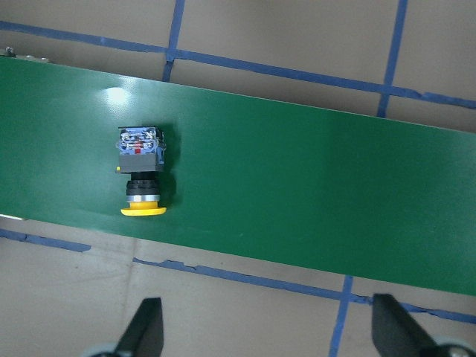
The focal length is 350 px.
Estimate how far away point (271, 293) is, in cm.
40.4
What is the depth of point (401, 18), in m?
0.371
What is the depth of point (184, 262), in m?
0.405
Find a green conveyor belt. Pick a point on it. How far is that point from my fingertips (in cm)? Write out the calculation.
Where the fingertips would meet: at (265, 304), depth ≈ 16.0 cm
Green conveyor belt: at (277, 181), depth ≈ 32.6 cm
Ahead = object depth - fingertip depth = 32.6 - 16.0 = 16.6 cm
Right of the fingertips ≈ 2.4 cm
Down from the fingertips ≈ -5.6 cm
Total distance = √(ahead² + right² + down²) = √(16.6² + 2.4² + (-5.6)²) = 17.7 cm
